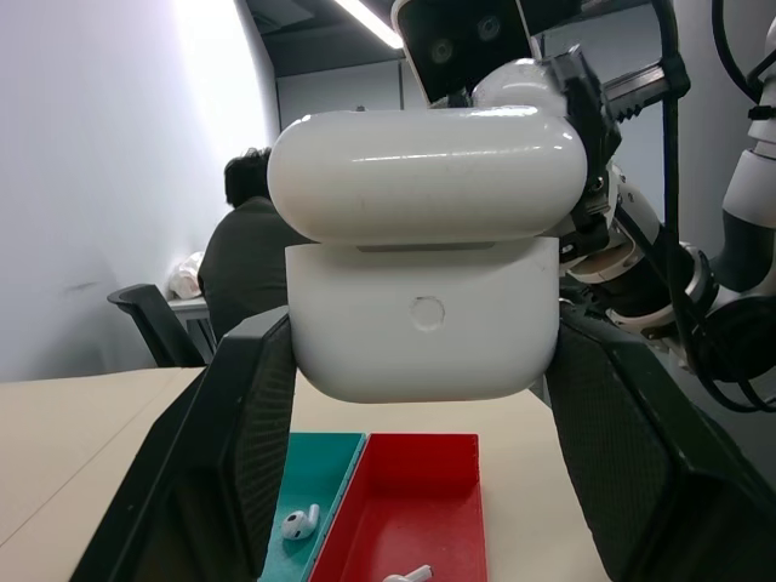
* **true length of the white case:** 0.049 m
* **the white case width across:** 0.028 m
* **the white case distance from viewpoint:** 0.083 m
